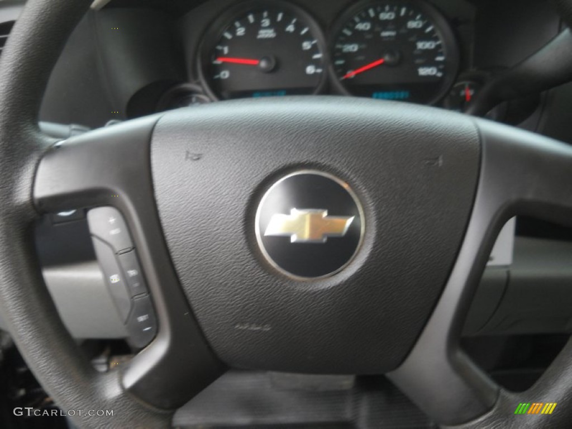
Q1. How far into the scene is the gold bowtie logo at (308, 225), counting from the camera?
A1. About 0.496m

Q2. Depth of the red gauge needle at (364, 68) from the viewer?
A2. About 0.862m

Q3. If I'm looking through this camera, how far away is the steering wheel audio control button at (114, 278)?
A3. About 0.579m

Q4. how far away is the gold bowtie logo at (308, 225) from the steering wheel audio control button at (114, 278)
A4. About 0.152m

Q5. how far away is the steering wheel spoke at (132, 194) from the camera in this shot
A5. About 0.509m

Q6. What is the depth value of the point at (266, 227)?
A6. About 0.498m

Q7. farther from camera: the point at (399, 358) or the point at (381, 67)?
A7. The point at (381, 67)

